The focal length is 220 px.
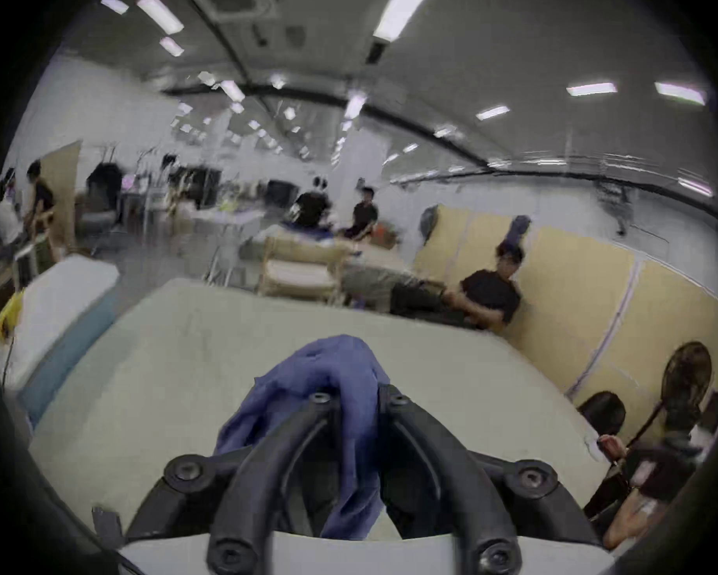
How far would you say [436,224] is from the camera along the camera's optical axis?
10.249 feet

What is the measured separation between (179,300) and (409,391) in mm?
957

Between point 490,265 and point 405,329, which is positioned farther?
point 490,265

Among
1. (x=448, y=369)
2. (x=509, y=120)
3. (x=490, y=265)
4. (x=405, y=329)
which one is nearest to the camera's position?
(x=448, y=369)

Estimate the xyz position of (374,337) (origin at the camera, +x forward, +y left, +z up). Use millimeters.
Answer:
(938, -66, -213)

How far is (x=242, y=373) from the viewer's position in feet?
1.802

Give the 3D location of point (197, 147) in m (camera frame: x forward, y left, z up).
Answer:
(4.891, 5.119, 4.399)

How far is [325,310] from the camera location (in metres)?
1.034

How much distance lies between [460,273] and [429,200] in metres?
1.719

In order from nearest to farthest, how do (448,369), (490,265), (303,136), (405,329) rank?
1. (448,369)
2. (405,329)
3. (490,265)
4. (303,136)

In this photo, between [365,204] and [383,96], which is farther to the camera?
[383,96]

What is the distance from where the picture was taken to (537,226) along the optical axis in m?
1.460

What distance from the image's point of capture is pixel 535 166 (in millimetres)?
4922

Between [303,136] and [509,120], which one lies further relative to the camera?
[303,136]

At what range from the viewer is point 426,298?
156.1 cm

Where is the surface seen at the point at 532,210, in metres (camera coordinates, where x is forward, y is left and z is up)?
(5.245, -5.369, 2.420)

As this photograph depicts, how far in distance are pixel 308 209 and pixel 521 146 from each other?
24.906ft

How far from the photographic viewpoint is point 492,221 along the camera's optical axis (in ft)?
6.687

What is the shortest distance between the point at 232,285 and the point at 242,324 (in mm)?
1408

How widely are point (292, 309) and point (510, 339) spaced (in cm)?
167.4

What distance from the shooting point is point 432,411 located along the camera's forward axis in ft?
1.976

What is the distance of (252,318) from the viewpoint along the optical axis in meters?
0.800

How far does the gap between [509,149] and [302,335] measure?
9.176m
